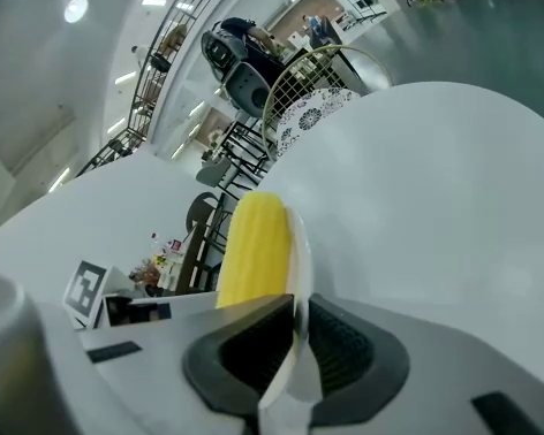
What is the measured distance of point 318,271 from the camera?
0.558 ft

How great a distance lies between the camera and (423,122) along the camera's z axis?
0.397 feet

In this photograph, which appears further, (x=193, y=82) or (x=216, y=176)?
(x=193, y=82)

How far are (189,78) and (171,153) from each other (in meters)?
2.416

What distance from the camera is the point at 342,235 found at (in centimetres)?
16.3

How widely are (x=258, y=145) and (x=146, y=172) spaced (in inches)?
84.89

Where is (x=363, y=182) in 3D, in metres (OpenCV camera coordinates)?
(0.096, -0.038, 0.165)

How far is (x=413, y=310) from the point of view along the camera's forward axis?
0.272 ft

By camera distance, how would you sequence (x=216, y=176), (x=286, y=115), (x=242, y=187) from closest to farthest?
(x=286, y=115), (x=216, y=176), (x=242, y=187)

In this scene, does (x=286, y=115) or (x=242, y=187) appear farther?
(x=242, y=187)

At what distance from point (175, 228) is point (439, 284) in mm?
3140

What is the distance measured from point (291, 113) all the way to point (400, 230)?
2.377ft

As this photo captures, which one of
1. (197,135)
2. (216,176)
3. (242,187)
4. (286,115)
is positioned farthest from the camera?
(197,135)

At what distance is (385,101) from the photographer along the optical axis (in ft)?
0.572

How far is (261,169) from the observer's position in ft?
8.287

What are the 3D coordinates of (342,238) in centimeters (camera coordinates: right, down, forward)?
(6.9, 2.1, 16.1)

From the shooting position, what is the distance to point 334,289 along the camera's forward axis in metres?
0.145

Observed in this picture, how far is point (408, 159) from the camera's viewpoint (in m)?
0.127

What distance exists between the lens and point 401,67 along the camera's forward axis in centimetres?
104.8

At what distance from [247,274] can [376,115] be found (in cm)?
24.0

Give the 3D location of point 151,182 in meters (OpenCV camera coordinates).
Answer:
(-2.195, -0.612, 2.913)

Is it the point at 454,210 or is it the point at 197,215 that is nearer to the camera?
the point at 454,210

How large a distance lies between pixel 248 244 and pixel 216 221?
6.872 feet
